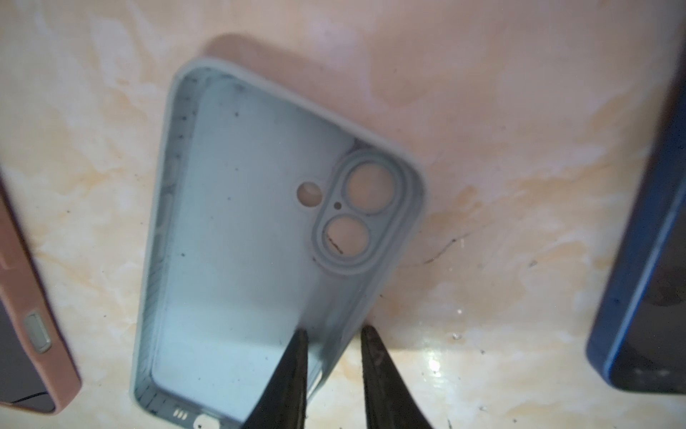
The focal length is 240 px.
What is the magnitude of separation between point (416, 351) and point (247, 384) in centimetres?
7.9

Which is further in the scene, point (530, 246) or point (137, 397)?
point (137, 397)

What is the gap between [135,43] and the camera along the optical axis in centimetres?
6.9

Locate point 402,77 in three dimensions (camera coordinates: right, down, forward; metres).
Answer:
(0.019, -0.031, 0.064)

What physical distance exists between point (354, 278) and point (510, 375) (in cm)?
7.3

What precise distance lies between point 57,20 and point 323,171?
87mm

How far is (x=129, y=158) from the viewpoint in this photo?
0.081 m

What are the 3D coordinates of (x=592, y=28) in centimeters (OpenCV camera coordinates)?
(6.2, -3.9, 5.7)

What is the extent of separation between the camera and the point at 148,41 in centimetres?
6.9

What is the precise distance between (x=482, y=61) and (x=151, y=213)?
114 mm

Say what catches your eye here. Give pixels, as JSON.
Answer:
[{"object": "blue phone", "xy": [645, 259]}]

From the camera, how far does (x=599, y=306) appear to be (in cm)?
8.0

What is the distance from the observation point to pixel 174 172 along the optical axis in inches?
3.19

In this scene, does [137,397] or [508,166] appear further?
[137,397]

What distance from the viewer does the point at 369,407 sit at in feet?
0.261

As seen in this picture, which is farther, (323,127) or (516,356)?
(516,356)

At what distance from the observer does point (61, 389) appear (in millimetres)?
117

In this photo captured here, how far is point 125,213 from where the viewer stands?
8.9 cm
